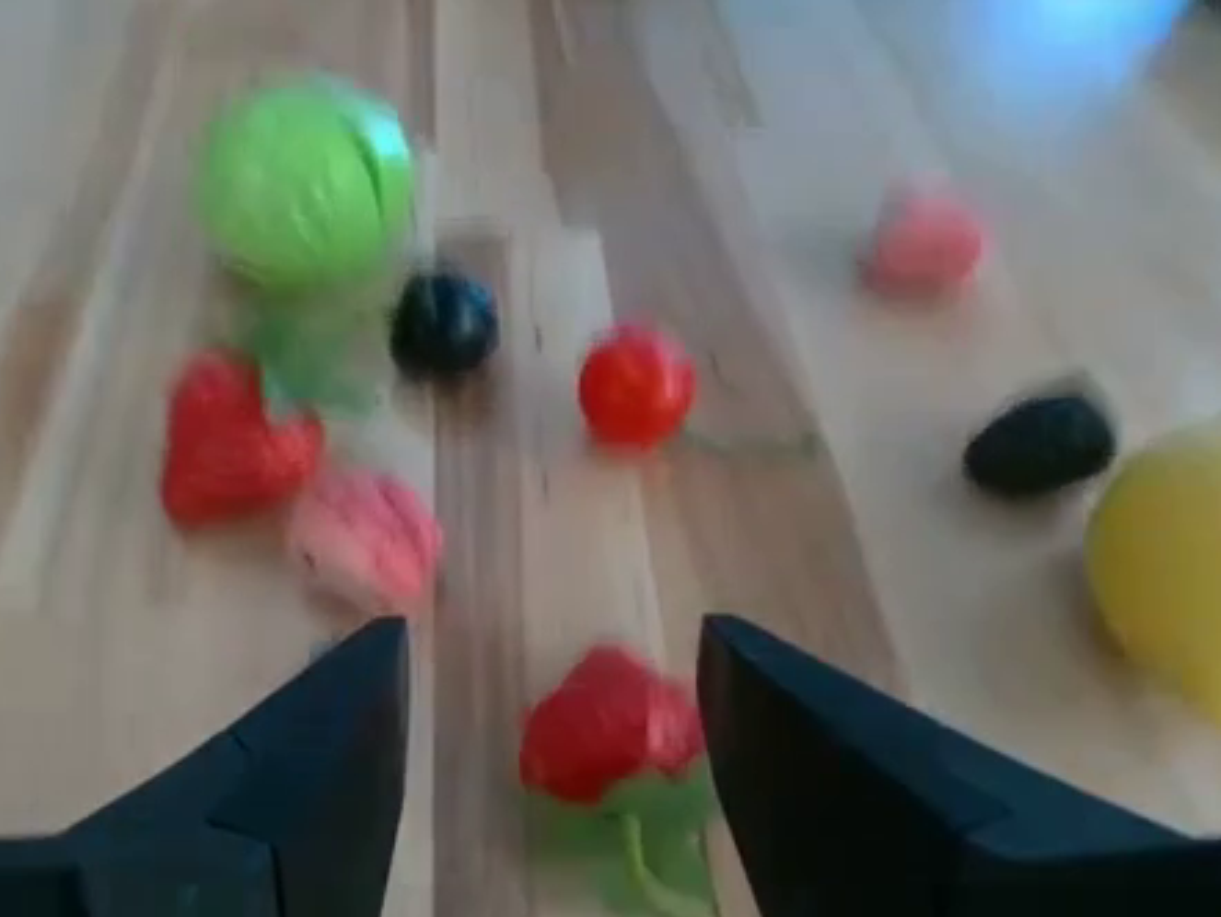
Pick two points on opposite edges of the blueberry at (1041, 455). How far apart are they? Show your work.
Actual size ≈ 1.9 cm
Opposite edges: (1020, 401), (1054, 489)
Size in the image = √((1054 - 1020)² + (489 - 401)²) = 94 px
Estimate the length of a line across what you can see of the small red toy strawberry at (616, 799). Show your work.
Actual size ≈ 4.2 cm
Opposite edges: (616, 647), (616, 904)
Size in the image = 904 - 647 = 257 px
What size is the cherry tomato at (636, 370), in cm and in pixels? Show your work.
Actual size ≈ 2.5 cm
Opposite edges: (636, 327), (636, 446)
Size in the image = 446 - 327 = 119 px
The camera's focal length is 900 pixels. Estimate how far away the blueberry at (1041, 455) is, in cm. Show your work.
Depth = focal length · actual size / size in the image = 900 · 1.9 / 94 = 18.2 cm
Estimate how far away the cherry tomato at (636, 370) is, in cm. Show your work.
Depth = focal length · actual size / size in the image = 900 · 2.5 / 119 = 18.9 cm
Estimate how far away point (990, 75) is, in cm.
29.6
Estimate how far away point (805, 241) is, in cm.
24.1
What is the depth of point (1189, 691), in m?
0.15
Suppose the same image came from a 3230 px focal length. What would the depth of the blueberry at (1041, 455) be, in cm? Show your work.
Depth = focal length · actual size / size in the image = 3230 · 1.9 / 94 = 65.3 cm
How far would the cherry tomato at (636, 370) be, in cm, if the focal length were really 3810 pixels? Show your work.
Depth = focal length · actual size / size in the image = 3810 · 2.5 / 119 = 80.0 cm
